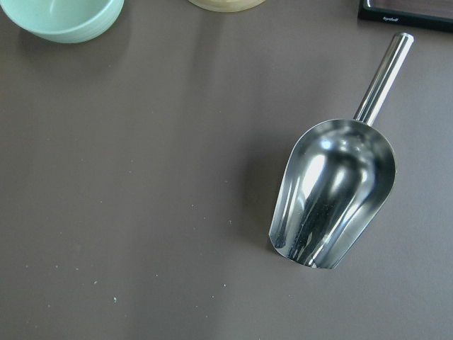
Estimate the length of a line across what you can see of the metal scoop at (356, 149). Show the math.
Actual size ~ 8.4 cm
Endpoints: (306, 132), (394, 162)
Size in pixels = sqrt((394 - 306)**2 + (162 - 132)**2) = 93 px
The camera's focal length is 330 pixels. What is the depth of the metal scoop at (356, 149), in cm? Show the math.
Distance from the camera = focal length * actual size / size in pixels = 330 * 8.4 / 93 = 29.8 cm
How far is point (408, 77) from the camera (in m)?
0.356
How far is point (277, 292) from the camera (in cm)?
32.7
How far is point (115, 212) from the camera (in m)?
0.349
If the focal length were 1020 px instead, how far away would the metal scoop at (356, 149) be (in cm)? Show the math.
Distance from the camera = focal length * actual size / size in pixels = 1020 * 8.4 / 93 = 92.1 cm
